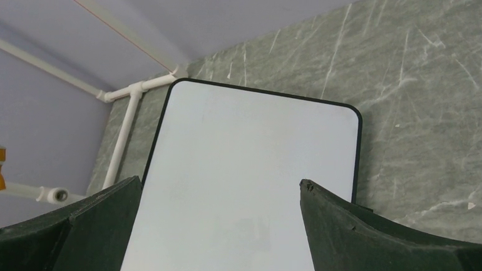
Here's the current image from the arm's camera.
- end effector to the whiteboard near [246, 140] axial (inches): 7.3
